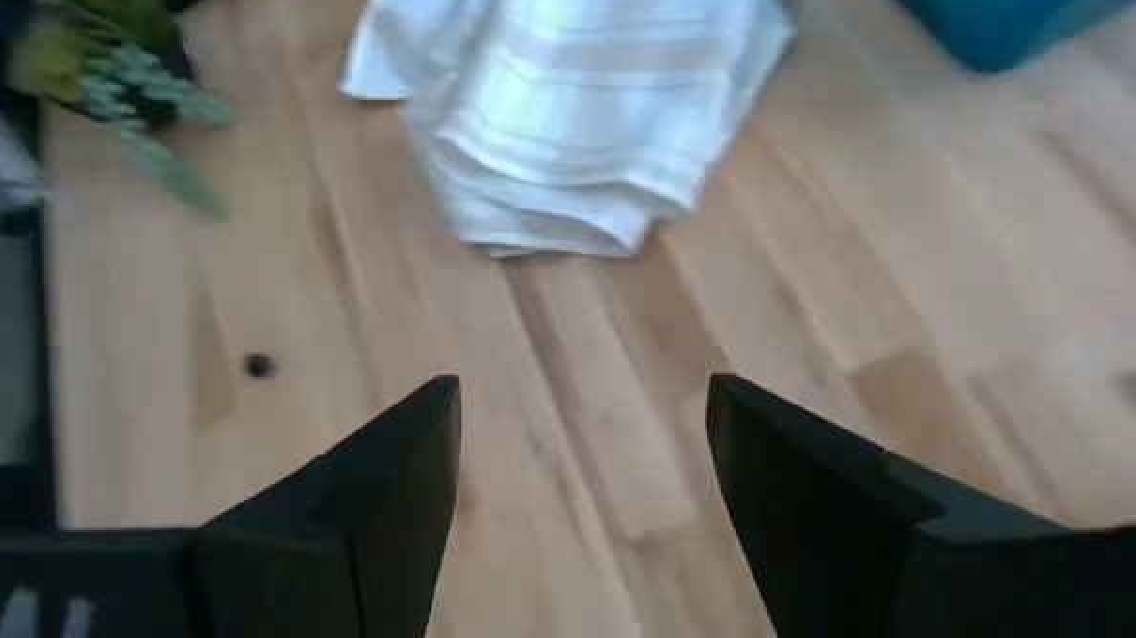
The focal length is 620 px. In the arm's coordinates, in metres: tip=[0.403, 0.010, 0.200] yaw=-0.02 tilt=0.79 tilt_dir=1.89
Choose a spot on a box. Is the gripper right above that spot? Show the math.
Box: pixel (983, 2)
Where the gripper would land: (697, 486)
Error right in the image ≈ 0.150 m
Error up in the image ≈ 0.201 m
Image right, in the arm's axes = (cos(yaw), sin(yaw)) = (cos(-0.02), sin(-0.02)) = (1.000, -0.020)
Image up, in the arm's axes = (-sin(yaw), cos(yaw)) = (0.020, 1.000)
Move = error right × image right + error up × image up = 0.150 × (1.000, -0.020) + 0.201 × (0.020, 1.000) = (0.154, 0.198) m
Goal = tip + move = (0.403, 0.010) + (0.154, 0.198) = (0.557, 0.208) m
Length of the move = √(0.154² + 0.198²) = 0.251 m
Lined up (within 0.02 m)? 0.251 ≥ 0.02, so no
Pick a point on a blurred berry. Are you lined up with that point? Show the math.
Blurred berry: pixel (260, 364)
Where the gripper would land: (697, 486)
Error right in the image ≈ -0.246 m
Error up in the image ≈ 0.075 m
Image right, in the arm's axes = (cos(yaw), sin(yaw)) = (cos(-0.02), sin(-0.02)) = (1.000, -0.020)
Image up, in the arm's axes = (-sin(yaw), cos(yaw)) = (0.020, 1.000)
Move = error right × image right + error up × image up = -0.246 × (1.000, -0.020) + 0.075 × (0.020, 1.000) = (-0.244, 0.080) m
Goal = tip + move = (0.403, 0.010) + (-0.244, 0.080) = (0.159, 0.090) m
Length of the move = √((-0.244)² + 0.080²) = 0.257 m
Lined up (within 0.02 m)? 0.257 ≥ 0.02, so no
